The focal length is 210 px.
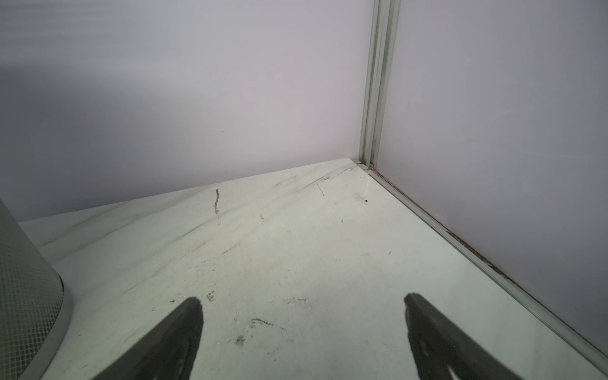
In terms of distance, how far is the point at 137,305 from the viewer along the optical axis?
213 mm

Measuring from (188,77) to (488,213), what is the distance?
46.7 cm

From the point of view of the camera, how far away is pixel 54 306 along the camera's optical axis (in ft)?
0.63

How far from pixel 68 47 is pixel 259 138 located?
0.898 ft

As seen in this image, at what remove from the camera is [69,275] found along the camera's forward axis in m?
0.24

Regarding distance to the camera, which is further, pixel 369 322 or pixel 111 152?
pixel 111 152

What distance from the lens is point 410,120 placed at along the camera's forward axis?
0.38 metres

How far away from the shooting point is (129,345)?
0.18 meters

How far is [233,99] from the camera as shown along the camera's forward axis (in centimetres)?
36.7

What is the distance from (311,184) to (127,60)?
32.2cm

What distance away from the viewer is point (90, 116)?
0.32 m

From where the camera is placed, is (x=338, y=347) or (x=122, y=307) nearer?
(x=338, y=347)

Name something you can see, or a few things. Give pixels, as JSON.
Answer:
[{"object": "bin", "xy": [26, 295]}]

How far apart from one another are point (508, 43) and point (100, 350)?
484mm

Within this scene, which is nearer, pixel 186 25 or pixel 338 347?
pixel 338 347

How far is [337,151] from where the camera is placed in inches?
19.03

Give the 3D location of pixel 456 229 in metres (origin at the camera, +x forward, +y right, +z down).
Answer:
(0.330, 0.241, 0.067)

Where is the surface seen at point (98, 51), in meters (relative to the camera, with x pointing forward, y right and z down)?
(0.288, -0.273, -0.168)
